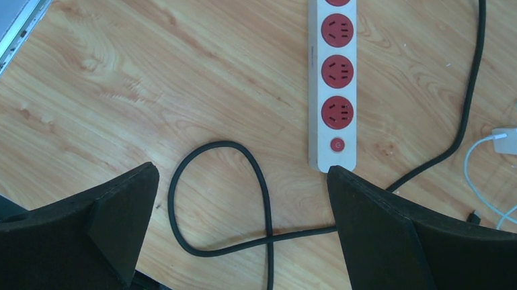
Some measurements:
(1) Which way should the camera turn, left or right, for the plug located at (509, 145) to leave the frame before whatever is at the centre of the current view does? Format: JSON
Solution: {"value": "left"}
(2) Facing the lens head-on, would the plug located at (509, 145) be off to your right or left? Format: JSON
Solution: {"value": "left"}
